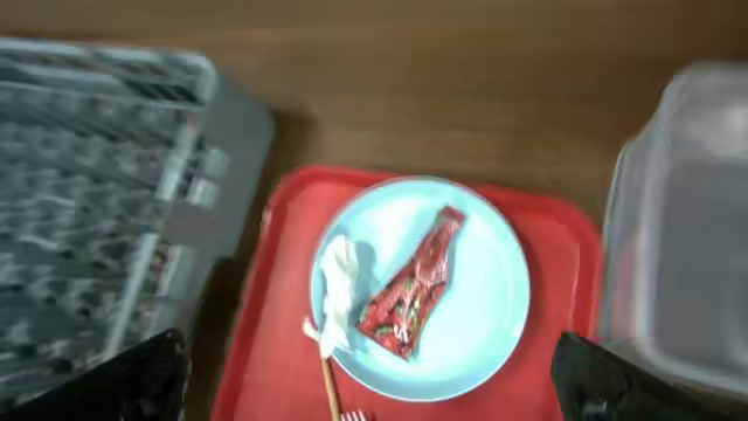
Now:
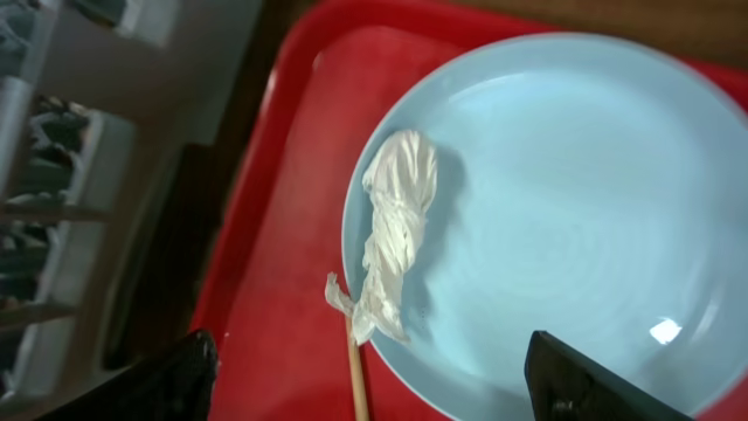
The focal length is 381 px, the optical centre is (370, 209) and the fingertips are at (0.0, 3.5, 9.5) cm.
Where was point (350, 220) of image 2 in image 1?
[314, 288]
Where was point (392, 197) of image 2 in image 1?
[334, 273]
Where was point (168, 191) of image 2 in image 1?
[208, 287]
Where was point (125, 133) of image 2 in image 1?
[191, 255]
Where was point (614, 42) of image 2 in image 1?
[438, 179]
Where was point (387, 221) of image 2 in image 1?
[334, 286]
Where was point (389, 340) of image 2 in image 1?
[343, 353]
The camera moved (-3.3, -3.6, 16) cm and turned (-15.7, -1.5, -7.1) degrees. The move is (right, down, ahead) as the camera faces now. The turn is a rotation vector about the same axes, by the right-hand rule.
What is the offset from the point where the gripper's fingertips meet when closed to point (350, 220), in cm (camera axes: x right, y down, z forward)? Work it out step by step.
Same point in image 1: (314, 288)
Lens distortion: small
Without the rotation = (314, 288) rotated by (15.7, 1.5, 7.1) degrees = (322, 176)
Parallax in y = 176 - 220 = -44 px
Pixels from centre = 176 - 209 = -33 px
Depth = (focal length · move down - pixels from centre · move ahead) / parallax = (381 · (-3.6) - (-33) · 16) / (-44) = (-1371.6 - (-528)) / (-44) = -843.6 / (-44) = 19.2 cm
Right of the camera = (x - centre x) · depth / focal length = (350 - 370) · 19.2 / 381 = -1.0 cm
Down from the camera = (y - centre y) · depth / focal length = (220 - 209) · 19.2 / 381 = 0.6 cm
Offset = (right, down, depth) - fingertips = (-1.0, 0.6, 19.2) - (0.0, 3.5, 9.5) = (-1.0, -2.9, 9.7) cm
Is that point where the fingertips would close? no
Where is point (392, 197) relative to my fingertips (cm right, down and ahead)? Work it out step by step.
Same point in image 1: (334, 273)
Lens distortion: small
Without the rotation = (334, 273) rotated by (15.7, 1.5, 7.1) degrees = (343, 164)
Parallax in x = 343 - 392 = -49 px
Pixels from centre = 343 - 370 = -27 px
Depth = (focal length · move right - pixels from centre · move ahead) / parallax = (381 · (-3.3) - (-27) · 16) / (-49) = (-1257.3 - (-432)) / (-49) = -825.3 / (-49) = 16.8 cm
Right of the camera = (x - centre x) · depth / focal length = (392 - 370) · 16.8 / 381 = 1.0 cm
Down from the camera = (y - centre y) · depth / focal length = (197 - 209) · 16.8 / 381 = -0.5 cm
Offset = (right, down, depth) - fingertips = (1.0, -0.5, 16.8) - (0.0, 3.5, 9.5) = (1.0, -4.0, 7.3) cm
Is that point where the fingertips would close? no
